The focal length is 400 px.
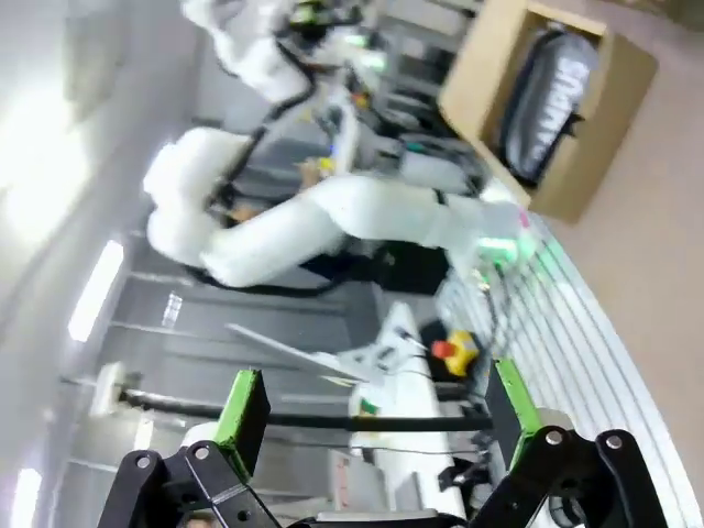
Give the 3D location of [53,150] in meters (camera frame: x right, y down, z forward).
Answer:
(-1.772, -0.726, 1.827)

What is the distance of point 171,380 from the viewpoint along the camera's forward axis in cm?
280.7

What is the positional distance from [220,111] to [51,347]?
144.59 inches

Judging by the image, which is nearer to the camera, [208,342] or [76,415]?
[76,415]

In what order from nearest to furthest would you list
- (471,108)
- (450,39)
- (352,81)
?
(471,108) → (450,39) → (352,81)

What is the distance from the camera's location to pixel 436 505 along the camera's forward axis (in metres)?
0.752

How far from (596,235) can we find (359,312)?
10.604ft

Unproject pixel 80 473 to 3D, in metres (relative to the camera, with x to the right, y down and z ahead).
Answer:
(-1.916, 1.421, 2.107)

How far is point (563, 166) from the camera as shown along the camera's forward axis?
15.61 inches

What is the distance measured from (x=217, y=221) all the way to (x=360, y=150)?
74.58 inches

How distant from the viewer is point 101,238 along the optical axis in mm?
2740

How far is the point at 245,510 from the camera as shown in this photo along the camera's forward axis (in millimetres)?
81

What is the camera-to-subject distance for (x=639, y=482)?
68mm

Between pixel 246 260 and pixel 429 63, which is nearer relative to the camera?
pixel 246 260

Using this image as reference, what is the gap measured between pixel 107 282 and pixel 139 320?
0.434 meters

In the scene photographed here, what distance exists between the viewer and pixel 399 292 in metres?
2.459

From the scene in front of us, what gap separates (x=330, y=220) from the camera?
0.727 meters

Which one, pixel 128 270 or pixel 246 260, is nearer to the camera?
pixel 246 260

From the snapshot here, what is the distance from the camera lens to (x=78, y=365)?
249.1 cm

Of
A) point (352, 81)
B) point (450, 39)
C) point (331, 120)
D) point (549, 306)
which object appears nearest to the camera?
point (549, 306)

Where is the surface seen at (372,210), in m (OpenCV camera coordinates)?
(0.036, -0.108, 0.694)

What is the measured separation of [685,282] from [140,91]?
12.140 feet

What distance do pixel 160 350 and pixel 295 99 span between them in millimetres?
2771
